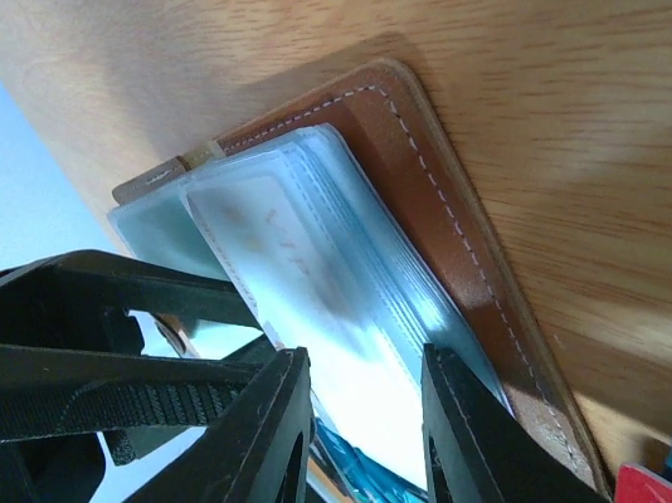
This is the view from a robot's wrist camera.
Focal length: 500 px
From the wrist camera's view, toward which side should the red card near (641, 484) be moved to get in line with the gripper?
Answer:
left
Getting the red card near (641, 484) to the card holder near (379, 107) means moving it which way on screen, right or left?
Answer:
left
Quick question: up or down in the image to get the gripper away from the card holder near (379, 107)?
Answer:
down
